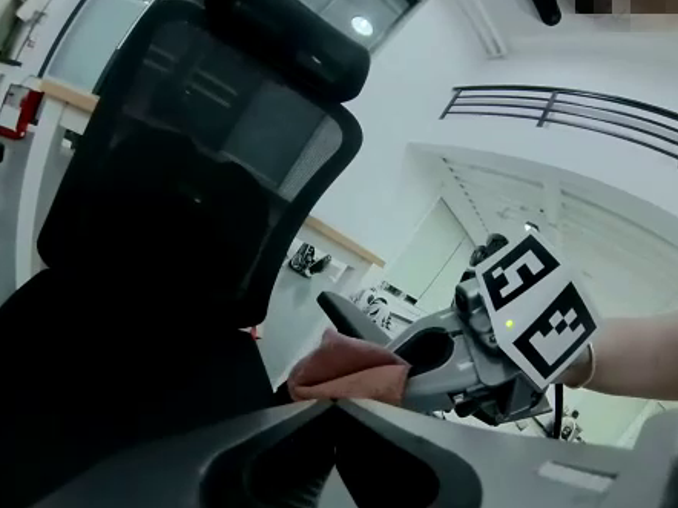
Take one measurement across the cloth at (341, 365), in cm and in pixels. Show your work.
Actual size ≈ 9.5 cm
Edges: (296, 363), (409, 368)
Size in the image = √((409 - 296)² + (368 - 363)²) = 113 px
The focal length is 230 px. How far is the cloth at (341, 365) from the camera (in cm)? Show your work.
Depth = focal length × actual size / size in the image = 230 × 9.5 / 113 = 19.3 cm
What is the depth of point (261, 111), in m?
0.366
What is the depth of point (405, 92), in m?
2.539
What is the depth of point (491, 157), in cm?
196.4
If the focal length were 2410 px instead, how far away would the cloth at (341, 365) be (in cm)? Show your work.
Depth = focal length × actual size / size in the image = 2410 × 9.5 / 113 = 202.6 cm
